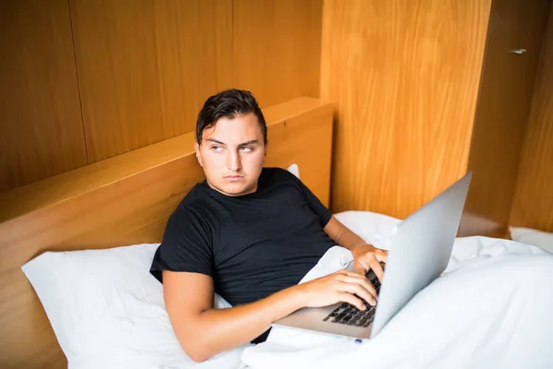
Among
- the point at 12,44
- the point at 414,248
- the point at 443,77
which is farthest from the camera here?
the point at 443,77

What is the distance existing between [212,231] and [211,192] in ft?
0.40

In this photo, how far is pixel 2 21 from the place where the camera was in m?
1.16

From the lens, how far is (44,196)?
4.01 feet

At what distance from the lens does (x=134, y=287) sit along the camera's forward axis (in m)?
1.27

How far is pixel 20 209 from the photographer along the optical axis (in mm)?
1142

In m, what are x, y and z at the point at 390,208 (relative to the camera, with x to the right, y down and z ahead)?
(0.48, 0.10, 2.28)

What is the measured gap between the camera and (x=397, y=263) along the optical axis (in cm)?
94

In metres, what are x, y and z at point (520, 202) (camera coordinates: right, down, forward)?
(1.22, 0.09, 2.71)

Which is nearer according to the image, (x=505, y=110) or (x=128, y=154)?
(x=128, y=154)

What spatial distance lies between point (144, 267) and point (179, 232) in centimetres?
15

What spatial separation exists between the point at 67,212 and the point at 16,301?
0.70 feet

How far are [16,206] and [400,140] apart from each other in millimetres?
1487

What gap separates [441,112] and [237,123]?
1.03m

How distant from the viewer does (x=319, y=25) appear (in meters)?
2.27

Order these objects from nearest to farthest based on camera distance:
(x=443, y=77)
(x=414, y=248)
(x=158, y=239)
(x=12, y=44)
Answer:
(x=414, y=248)
(x=12, y=44)
(x=158, y=239)
(x=443, y=77)

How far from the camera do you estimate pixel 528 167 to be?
264 cm

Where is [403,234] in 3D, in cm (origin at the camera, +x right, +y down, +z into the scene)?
(21, 8, 90)

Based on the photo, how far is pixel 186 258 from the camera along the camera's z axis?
1215 millimetres

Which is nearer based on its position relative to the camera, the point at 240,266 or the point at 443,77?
the point at 240,266

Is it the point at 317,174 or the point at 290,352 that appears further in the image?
the point at 317,174

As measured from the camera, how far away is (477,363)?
104cm

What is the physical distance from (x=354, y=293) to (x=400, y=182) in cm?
115
